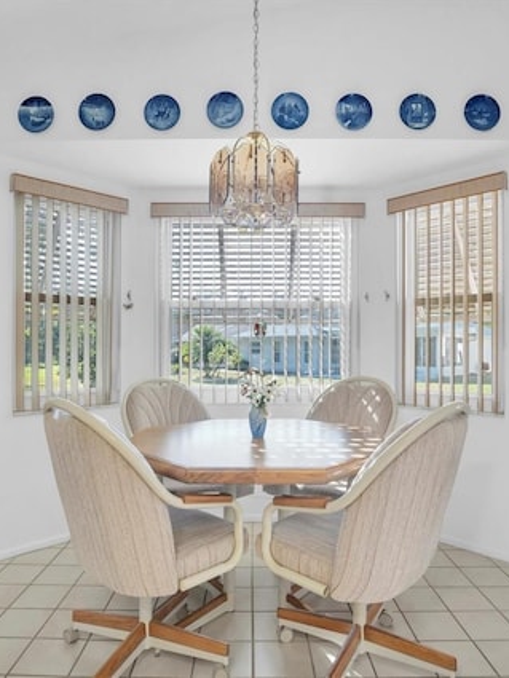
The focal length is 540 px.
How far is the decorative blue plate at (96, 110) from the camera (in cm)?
286.1
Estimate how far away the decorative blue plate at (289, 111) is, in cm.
284.2
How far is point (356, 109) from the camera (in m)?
2.84
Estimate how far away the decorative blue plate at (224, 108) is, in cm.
284.6
